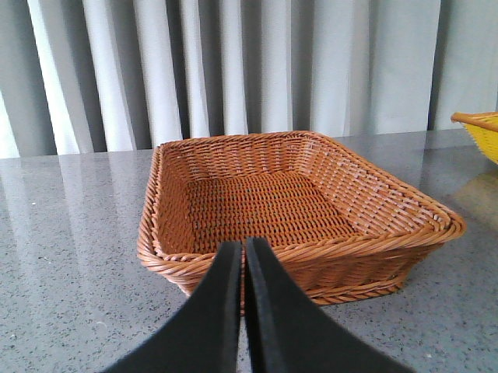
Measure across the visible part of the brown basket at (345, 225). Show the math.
Physical size ≈ 24.9 cm
Opposite edges: (145, 204), (463, 230)
Size in the image = √((463 − 145)² + (230 − 204)²) = 319 px
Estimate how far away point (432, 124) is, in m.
0.814
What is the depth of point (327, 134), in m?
0.796
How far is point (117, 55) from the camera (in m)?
0.687
